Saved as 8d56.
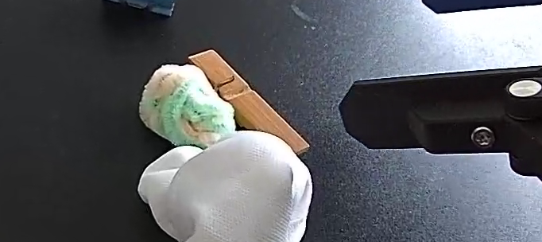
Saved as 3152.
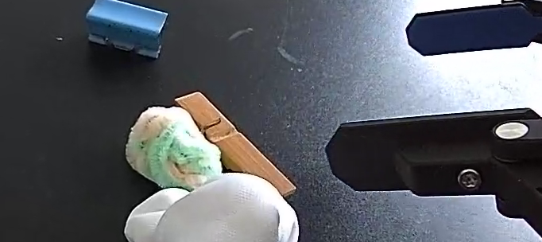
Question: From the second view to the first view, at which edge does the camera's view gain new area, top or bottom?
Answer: bottom

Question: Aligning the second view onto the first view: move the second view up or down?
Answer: up

